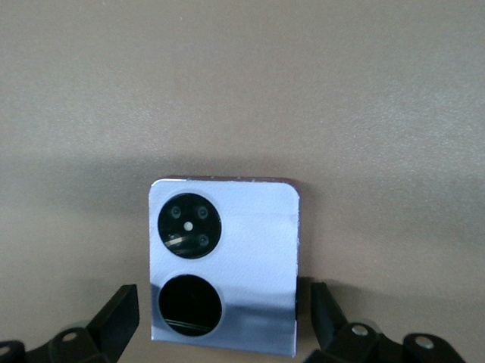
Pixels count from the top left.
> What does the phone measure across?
7cm
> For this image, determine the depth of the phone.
14cm
